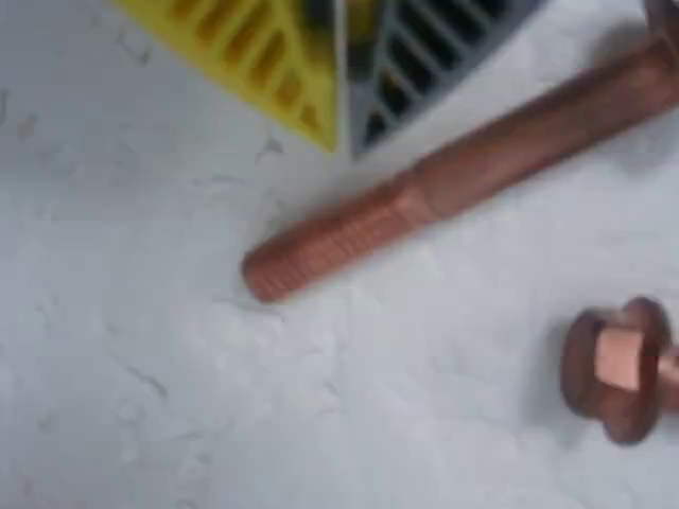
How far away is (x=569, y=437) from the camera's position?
0.15 metres

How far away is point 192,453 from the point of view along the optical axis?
5.77 inches

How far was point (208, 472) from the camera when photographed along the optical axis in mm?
145

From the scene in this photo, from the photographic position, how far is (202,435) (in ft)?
0.49

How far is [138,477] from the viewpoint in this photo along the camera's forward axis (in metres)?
0.14

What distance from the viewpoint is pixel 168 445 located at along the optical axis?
147 mm

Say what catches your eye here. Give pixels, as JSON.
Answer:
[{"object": "bolt", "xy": [424, 202]}, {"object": "white mat", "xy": [158, 403]}]

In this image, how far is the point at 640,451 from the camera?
5.70 inches
